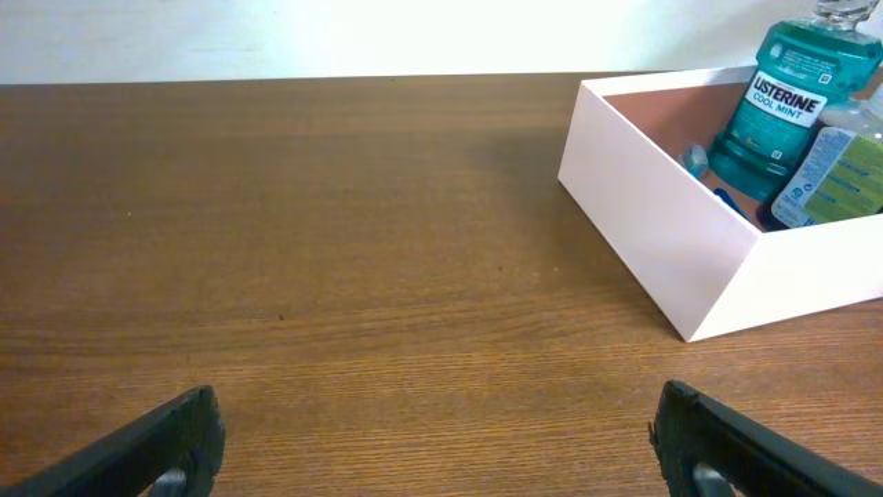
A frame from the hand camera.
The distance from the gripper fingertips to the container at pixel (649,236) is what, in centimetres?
25.5

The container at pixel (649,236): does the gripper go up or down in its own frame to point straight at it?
down

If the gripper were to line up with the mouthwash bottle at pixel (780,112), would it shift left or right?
right

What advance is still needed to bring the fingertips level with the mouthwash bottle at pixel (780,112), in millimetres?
298

